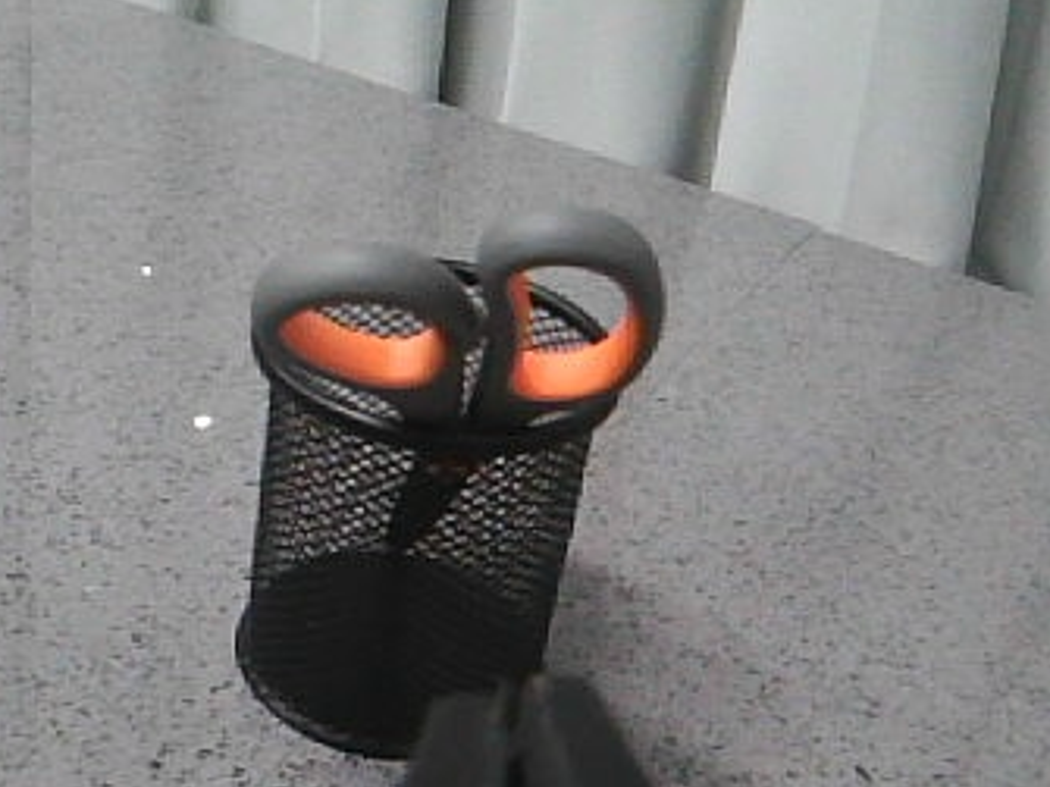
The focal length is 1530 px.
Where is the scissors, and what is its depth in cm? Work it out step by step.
Location: (343, 290)
Opposite edges: (356, 394), (621, 220)
Span in the image = √((621 - 356)² + (394 - 220)²) = 317 px
Physical span ≈ 6.4 cm
Distance from the camera = focal length · physical span / span in the image = 1530 · 6.4 / 317 = 30.9 cm
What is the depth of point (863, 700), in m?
0.425
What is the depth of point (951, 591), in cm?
48.0
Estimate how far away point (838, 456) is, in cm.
54.3
